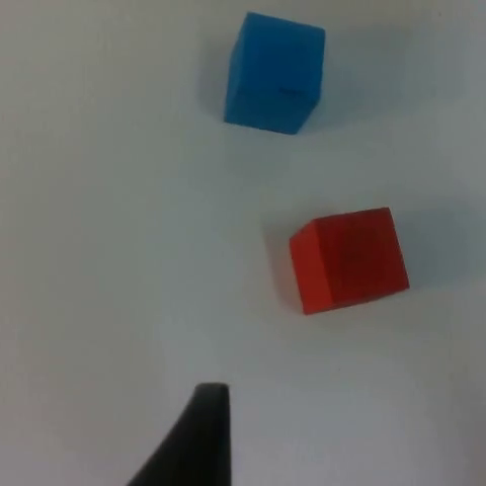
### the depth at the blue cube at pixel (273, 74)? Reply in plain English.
The distance from the camera to the blue cube at pixel (273, 74) is 0.359 m.

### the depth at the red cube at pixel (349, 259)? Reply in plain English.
The distance from the camera to the red cube at pixel (349, 259) is 0.342 m.

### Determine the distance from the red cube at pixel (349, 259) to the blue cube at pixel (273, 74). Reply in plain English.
Straight-line distance, the red cube at pixel (349, 259) to the blue cube at pixel (273, 74): 0.115 m.

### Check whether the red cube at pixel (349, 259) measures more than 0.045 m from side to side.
yes

